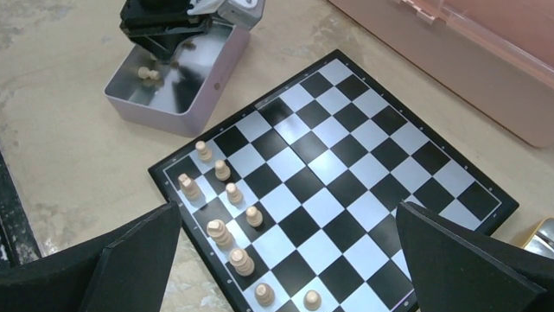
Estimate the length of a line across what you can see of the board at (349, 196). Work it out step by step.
Real size ≈ 28.3 cm
Edges: (216, 281), (441, 138)
Size in the image = √((441 − 216)² + (281 − 138)²) = 267 px
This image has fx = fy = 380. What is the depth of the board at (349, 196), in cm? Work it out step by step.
Distance = focal length × real size / size in the image = 380 × 28.3 / 267 = 40.3 cm
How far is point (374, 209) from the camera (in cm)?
38.4
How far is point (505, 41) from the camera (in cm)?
36.7
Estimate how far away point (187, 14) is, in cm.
38.7
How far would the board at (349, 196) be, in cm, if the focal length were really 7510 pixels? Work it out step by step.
Distance = focal length × real size / size in the image = 7510 × 28.3 / 267 = 796.0 cm
